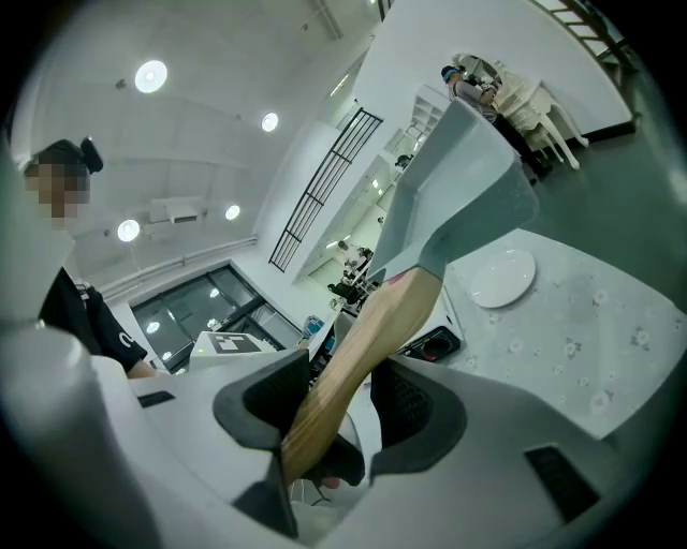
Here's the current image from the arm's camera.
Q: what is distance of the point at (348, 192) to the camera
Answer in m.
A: Approx. 4.37 m.
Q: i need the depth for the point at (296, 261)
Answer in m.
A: Approx. 5.79 m.
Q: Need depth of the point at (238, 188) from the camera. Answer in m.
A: Approx. 4.57 m.
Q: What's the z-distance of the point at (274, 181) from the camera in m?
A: Approx. 5.15 m.
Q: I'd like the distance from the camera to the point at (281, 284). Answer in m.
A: Approx. 5.93 m.
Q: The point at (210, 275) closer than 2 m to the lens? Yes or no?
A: No.
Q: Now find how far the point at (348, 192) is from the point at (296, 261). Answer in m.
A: Approx. 2.98 m.
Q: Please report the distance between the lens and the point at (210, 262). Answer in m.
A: Approx. 4.57 m.
